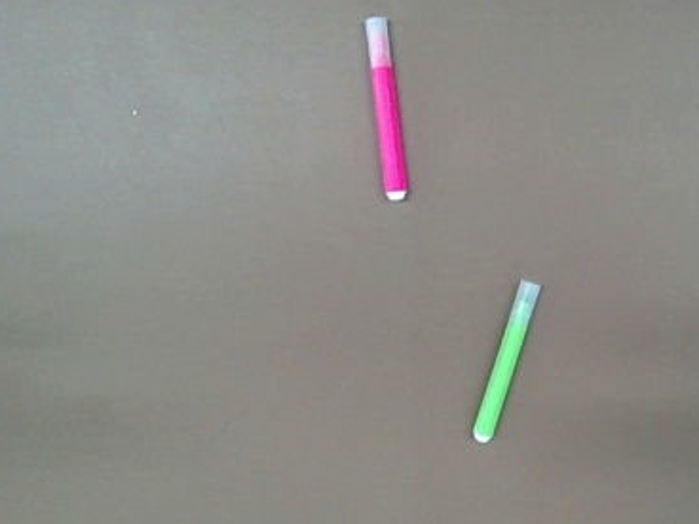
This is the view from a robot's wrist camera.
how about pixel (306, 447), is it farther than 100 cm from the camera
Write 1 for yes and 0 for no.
0
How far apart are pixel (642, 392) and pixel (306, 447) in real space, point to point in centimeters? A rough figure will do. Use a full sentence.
The direct distance between pixel (642, 392) and pixel (306, 447) works out to 27 cm.
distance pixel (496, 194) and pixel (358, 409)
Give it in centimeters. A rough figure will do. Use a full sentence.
The actual distance between pixel (496, 194) and pixel (358, 409) is close to 20 cm.
